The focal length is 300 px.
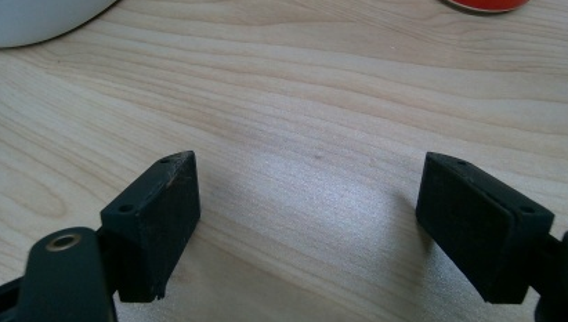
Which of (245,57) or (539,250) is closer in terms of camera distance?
(539,250)

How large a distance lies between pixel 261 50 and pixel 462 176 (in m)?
0.100

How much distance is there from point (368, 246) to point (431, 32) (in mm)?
111

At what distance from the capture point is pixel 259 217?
0.102 metres

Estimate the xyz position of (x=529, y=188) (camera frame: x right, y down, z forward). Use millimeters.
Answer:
(89, 10, 108)

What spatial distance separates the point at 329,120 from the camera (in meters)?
0.121

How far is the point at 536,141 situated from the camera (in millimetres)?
117

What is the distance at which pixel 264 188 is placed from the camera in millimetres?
107

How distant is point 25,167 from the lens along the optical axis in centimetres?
11.1

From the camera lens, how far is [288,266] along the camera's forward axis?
9.5cm

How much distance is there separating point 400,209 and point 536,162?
58 mm

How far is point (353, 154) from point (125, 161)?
0.086 meters

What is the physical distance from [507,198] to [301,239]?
58 mm

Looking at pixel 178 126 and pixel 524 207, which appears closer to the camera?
pixel 524 207

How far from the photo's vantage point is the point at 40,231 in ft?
0.328

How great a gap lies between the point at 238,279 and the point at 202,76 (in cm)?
8.6

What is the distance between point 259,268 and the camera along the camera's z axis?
3.73 inches

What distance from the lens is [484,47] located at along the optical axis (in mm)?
140

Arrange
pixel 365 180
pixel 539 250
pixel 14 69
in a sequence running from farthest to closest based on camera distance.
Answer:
pixel 14 69
pixel 365 180
pixel 539 250

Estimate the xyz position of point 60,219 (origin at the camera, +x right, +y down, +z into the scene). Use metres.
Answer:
(-0.077, 0.020, 0.102)

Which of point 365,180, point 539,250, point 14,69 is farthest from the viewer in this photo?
point 14,69

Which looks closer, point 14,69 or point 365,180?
point 365,180

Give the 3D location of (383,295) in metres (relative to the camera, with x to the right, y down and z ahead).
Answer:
(0.030, 0.041, 0.091)
